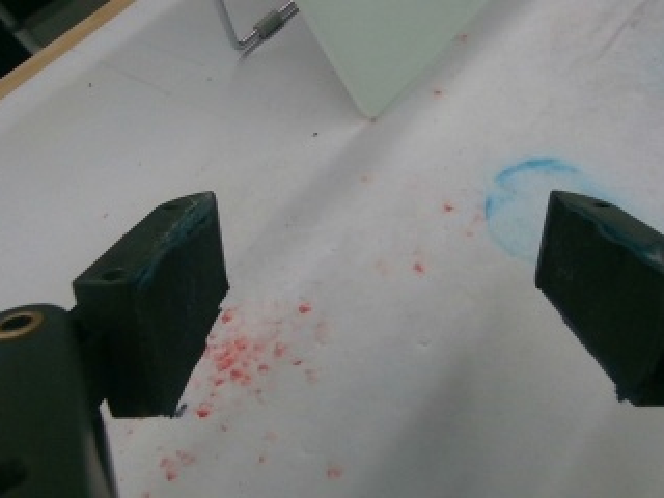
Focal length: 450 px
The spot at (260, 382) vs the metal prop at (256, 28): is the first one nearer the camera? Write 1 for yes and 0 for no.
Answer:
1
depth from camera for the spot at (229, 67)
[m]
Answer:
about 0.286 m
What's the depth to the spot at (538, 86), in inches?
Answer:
about 7.8 in
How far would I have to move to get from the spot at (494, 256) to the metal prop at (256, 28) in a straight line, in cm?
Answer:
about 22.2 cm
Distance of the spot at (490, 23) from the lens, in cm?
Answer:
about 23.2 cm
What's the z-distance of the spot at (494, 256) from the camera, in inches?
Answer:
about 6.2 in
